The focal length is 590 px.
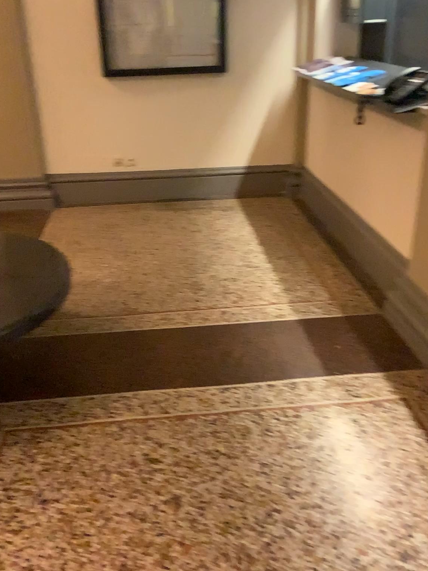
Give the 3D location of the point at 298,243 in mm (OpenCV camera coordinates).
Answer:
(572, -285, 4016)

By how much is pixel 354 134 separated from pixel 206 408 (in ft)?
7.81

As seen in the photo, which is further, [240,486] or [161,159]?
[161,159]

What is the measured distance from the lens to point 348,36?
14.1ft

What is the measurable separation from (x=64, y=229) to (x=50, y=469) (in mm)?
2636

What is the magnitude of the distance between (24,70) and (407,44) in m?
2.76

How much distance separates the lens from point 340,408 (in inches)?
92.0

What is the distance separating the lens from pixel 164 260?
376 cm

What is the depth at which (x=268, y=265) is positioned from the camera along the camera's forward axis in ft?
12.0

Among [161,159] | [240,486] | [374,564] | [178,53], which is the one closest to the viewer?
[374,564]

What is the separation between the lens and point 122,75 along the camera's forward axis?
4612mm

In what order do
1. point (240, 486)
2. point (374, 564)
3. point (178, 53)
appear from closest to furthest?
point (374, 564) → point (240, 486) → point (178, 53)

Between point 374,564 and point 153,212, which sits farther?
point 153,212

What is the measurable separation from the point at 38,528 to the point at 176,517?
42cm

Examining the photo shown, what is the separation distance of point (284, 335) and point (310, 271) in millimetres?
805

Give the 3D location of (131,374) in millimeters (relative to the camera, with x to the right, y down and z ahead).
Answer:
(-360, 387, 2579)

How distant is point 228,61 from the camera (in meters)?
4.63

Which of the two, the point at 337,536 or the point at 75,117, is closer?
the point at 337,536

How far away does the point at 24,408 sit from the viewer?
2.36 meters

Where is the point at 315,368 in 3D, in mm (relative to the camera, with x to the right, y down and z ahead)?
(441, 363, 2588)

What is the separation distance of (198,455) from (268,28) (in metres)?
3.59

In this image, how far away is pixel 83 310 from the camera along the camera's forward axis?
10.3ft

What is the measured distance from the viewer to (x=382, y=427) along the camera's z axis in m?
2.22
